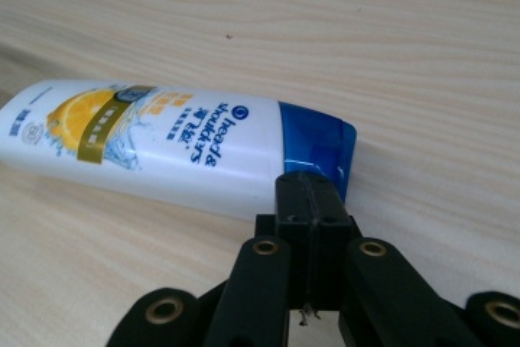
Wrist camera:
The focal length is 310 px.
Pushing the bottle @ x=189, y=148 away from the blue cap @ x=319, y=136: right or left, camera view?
left
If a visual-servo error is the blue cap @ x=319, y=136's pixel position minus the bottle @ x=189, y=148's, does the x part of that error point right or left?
right
